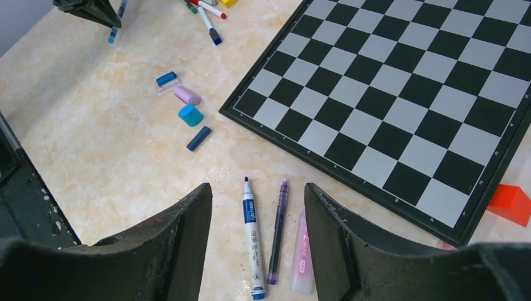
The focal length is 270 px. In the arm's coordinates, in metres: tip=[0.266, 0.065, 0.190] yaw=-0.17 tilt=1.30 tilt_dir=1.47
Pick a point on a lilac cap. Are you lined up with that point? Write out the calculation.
Lilac cap: at (190, 98)
Going straight down, the gripper lands at: (299, 233)
Gap right in the image ≈ -0.150 m
Gap up in the image ≈ 0.195 m
Image right, in the arm's axes = (cos(yaw), sin(yaw)) = (cos(-0.17), sin(-0.17)) = (0.986, -0.169)
Image up, in the arm's axes = (-sin(yaw), cos(yaw)) = (0.169, 0.986)
Move = gap right × image right + gap up × image up = -0.150 × (0.986, -0.169) + 0.195 × (0.169, 0.986) = (-0.115, 0.218) m
Goal = tip + move = (0.266, 0.065) + (-0.115, 0.218) = (0.151, 0.283) m
Distance to move = √((-0.115)² + 0.218²) = 0.246 m
Lined up (within 0.02 m)? 0.246 ≥ 0.02, so no
